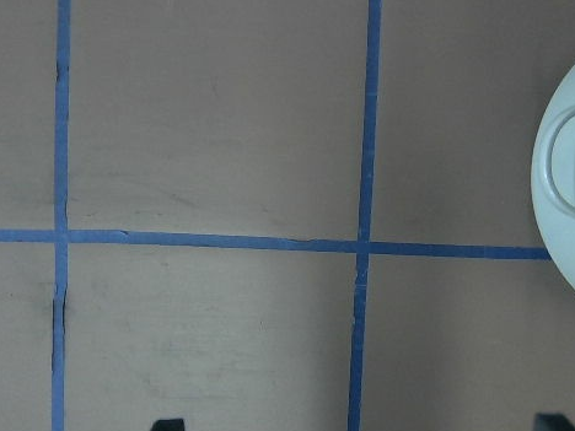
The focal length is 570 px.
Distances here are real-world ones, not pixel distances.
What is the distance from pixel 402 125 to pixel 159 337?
25.7cm

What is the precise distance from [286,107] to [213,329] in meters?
0.187

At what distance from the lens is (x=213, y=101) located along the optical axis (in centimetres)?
44.9

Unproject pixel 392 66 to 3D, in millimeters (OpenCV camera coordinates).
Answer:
(82, -117, 444)

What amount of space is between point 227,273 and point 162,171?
3.76 inches

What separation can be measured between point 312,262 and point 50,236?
20.8 cm

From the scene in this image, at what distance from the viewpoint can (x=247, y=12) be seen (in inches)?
17.48

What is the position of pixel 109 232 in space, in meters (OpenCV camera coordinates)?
(-0.141, 0.014, 0.457)

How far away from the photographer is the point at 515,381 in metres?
0.456

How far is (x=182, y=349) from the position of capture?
18.15 inches

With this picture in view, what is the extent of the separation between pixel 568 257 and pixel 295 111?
0.744 feet

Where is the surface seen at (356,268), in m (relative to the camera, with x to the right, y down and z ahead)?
(0.056, 0.042, 0.454)

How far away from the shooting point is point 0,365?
46.6 centimetres

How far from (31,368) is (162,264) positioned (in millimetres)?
137

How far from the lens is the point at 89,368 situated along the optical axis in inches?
18.27

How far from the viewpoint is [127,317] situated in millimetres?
461

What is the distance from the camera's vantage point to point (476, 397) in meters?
0.457

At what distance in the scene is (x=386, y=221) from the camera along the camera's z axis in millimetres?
451
